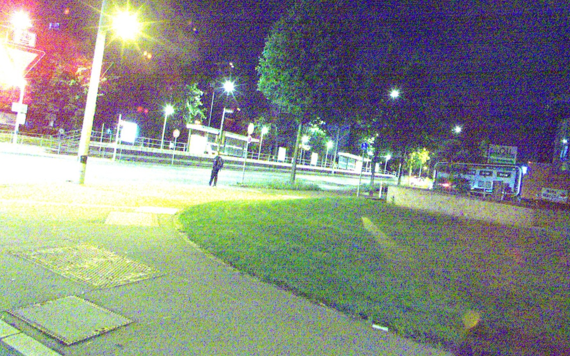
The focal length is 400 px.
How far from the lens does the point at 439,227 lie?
6589 millimetres

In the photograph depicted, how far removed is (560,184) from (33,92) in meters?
68.5

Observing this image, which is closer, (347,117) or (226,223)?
(226,223)

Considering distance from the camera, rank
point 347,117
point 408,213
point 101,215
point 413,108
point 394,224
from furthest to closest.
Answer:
point 413,108 → point 347,117 → point 101,215 → point 408,213 → point 394,224

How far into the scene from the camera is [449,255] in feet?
18.4

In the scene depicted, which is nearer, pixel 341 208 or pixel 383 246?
pixel 383 246

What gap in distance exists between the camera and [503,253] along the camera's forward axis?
18.8ft

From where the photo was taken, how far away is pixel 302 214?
25.8ft

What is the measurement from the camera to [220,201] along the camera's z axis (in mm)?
11874

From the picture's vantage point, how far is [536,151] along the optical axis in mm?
56817

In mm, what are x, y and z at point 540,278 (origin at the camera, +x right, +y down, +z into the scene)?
(3183, 1206, 5047)

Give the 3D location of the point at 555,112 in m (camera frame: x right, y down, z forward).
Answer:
(37.85, -8.85, 55.93)

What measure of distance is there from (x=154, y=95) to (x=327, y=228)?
5174 cm

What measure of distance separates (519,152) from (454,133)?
46.7 ft

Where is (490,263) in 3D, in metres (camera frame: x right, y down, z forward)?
(2.75, 1.09, 5.41)

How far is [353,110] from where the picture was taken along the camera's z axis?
24.7 meters

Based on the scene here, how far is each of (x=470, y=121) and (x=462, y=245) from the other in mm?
71478

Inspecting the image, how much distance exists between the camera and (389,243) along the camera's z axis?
602 cm

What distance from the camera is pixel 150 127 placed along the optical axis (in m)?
56.1

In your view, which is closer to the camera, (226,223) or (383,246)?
(383,246)

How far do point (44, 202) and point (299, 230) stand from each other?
6.08 metres

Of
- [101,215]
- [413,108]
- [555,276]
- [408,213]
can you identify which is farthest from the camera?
[413,108]

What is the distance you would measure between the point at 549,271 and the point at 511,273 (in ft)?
1.71
